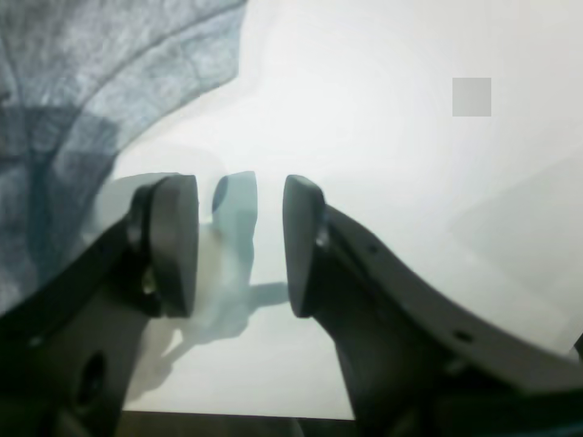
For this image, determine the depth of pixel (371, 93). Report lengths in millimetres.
around 137 mm
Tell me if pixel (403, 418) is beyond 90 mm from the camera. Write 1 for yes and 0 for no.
0
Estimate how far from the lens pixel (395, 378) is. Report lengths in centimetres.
around 6.4 cm
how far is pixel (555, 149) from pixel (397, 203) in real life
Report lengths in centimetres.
around 10.9 cm
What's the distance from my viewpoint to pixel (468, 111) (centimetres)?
around 16.3 cm
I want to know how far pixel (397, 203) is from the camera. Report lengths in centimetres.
around 17.1 cm
